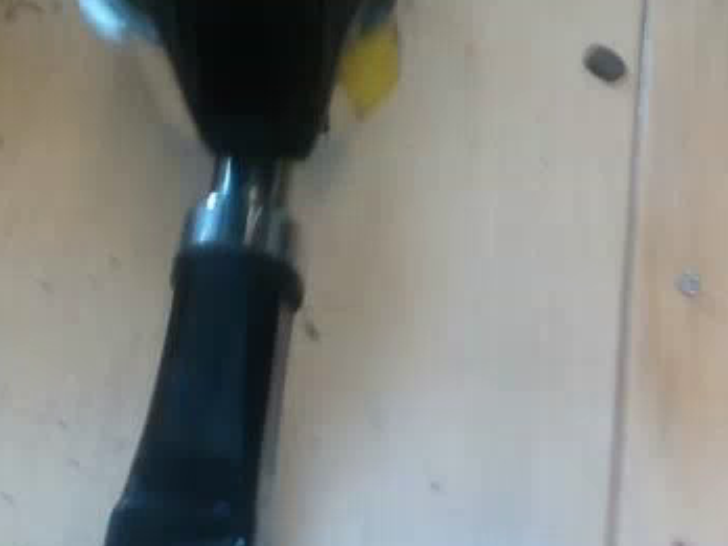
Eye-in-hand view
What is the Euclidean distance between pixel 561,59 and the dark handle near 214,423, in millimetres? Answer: 178 millimeters.
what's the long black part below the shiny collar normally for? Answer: It's a grip for holding a tool by hand.
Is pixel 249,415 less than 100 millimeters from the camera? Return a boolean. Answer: False
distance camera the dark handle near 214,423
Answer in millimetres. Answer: 240 millimeters.
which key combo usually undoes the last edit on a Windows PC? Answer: Ctrl+Z
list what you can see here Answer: black handle with metal collar, black part above it, yellow piece, wooden boards
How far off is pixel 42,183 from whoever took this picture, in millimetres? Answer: 360 millimeters.
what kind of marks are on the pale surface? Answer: small dark specks and spots
